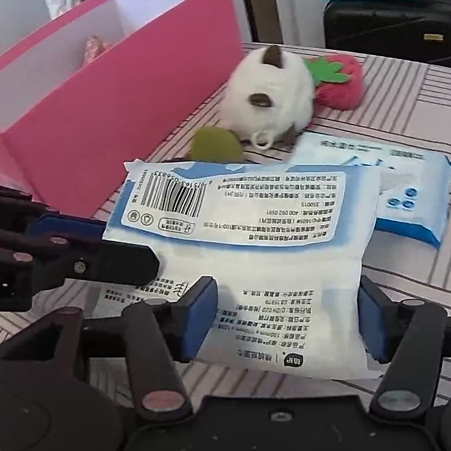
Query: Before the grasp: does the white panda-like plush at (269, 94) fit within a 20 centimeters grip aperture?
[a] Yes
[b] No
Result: a
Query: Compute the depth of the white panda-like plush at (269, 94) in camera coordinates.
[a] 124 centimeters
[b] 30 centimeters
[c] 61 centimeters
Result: b
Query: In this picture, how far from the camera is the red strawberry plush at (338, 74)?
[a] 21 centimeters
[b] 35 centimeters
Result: b
